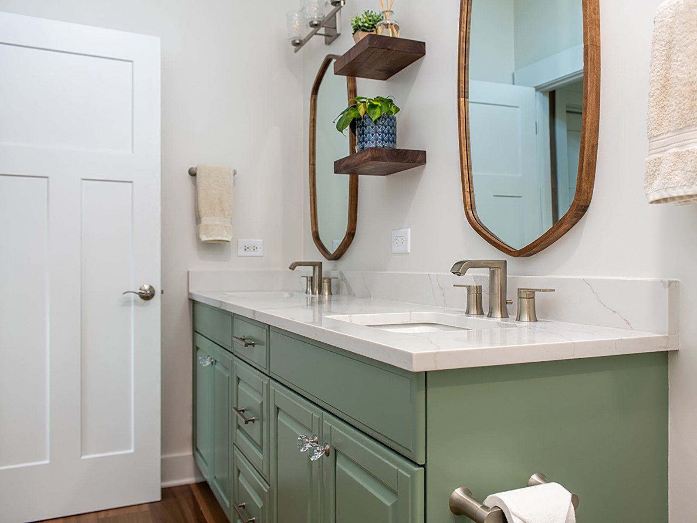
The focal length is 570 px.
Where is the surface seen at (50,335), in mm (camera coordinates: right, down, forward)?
(-1201, 298, 2319)

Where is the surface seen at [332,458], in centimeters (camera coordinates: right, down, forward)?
(-3, 41, 117)

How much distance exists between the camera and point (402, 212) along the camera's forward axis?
203cm

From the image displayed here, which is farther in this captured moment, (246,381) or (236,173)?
(236,173)

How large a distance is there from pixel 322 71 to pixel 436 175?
115cm

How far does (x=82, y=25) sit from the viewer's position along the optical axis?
8.08ft

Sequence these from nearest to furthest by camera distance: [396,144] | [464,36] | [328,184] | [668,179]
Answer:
1. [668,179]
2. [464,36]
3. [396,144]
4. [328,184]

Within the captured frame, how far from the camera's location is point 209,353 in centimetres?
235

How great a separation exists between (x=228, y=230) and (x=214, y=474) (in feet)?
3.54

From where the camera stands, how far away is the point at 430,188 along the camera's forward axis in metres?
1.85

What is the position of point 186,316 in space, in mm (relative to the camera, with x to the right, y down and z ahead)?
(-778, 263, 2750)

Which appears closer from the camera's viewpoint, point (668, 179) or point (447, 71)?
point (668, 179)

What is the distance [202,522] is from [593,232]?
1.84 metres

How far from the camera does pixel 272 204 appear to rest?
2921 mm

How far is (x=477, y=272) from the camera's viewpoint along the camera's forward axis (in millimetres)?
1609

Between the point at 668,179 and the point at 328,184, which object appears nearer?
the point at 668,179

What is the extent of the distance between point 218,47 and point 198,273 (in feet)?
3.68

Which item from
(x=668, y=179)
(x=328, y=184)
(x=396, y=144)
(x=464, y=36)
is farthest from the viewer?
(x=328, y=184)

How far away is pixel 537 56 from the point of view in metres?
1.38

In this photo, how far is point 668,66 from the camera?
917mm

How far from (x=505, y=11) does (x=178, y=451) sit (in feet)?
7.63

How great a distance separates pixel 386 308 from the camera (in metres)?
1.74

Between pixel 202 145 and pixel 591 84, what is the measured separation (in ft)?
6.57
